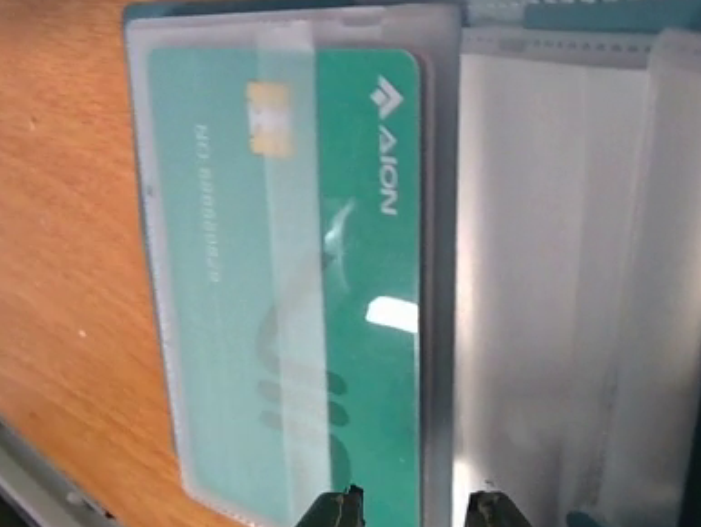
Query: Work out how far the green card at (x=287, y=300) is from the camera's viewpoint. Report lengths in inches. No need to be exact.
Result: 5 inches
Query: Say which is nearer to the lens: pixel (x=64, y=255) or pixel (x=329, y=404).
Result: pixel (x=329, y=404)
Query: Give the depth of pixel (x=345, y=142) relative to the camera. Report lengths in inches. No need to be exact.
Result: 4 inches
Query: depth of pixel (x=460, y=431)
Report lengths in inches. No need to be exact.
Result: 4 inches
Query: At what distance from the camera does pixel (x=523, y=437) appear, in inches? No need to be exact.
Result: 4 inches
